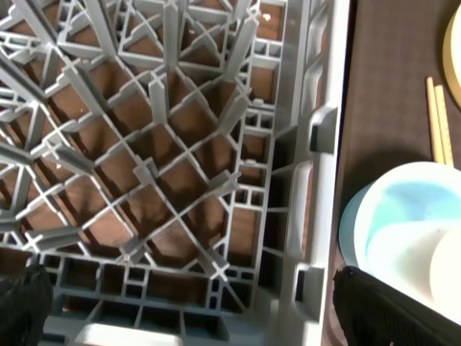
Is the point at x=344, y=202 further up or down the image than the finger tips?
Up
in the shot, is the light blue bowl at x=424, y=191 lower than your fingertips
No
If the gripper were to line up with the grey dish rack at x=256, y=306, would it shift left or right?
Right
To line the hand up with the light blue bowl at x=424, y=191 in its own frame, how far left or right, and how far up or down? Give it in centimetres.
Right by 19.7 cm, down by 5.5 cm
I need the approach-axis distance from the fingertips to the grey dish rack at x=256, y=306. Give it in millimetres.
Roughly 101 mm
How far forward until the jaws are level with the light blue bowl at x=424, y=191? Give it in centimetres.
Roughly 15.5 cm
